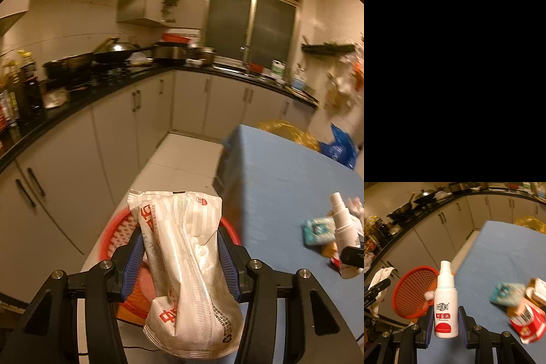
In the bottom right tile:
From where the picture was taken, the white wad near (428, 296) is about 42.2 cm away.
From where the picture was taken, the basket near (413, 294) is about 41.1 cm away.
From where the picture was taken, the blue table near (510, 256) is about 29.5 cm away.
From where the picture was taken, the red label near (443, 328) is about 9.1 cm away.
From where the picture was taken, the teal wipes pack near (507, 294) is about 18.9 cm away.
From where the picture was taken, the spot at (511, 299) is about 17.4 cm away.
